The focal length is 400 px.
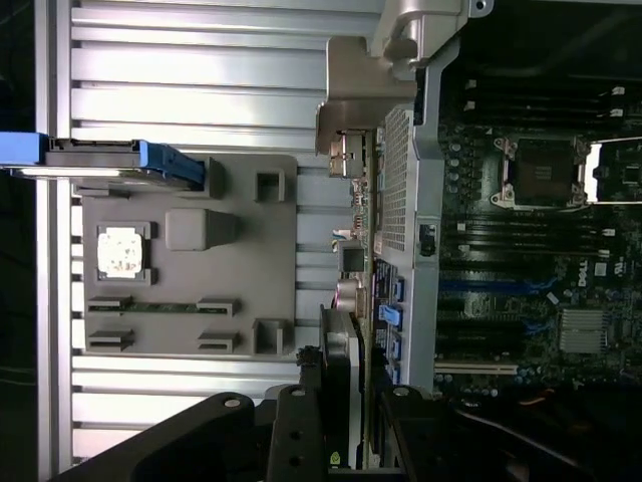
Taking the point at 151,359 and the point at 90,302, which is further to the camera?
the point at 151,359

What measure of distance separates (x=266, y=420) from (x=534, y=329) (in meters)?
0.375

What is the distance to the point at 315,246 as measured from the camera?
41.3 cm

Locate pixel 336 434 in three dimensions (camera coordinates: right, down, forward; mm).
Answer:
(5, 60, 125)

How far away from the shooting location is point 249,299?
16.22 inches

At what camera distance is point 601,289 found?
40.2 cm

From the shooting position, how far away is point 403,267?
270 millimetres

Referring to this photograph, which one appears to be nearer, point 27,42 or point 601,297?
point 601,297

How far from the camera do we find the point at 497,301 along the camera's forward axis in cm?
40.1

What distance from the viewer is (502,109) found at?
1.271 feet

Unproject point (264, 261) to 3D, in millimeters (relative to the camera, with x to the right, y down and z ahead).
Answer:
(-58, 16, 410)

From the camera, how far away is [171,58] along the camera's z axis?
1.321 feet

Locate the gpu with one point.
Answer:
[354, 251]

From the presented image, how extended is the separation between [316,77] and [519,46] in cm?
18.6

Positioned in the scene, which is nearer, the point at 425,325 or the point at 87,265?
the point at 425,325

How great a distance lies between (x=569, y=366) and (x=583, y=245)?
126 millimetres

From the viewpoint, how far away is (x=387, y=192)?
1.116 feet

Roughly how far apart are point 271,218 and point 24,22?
1.433 metres
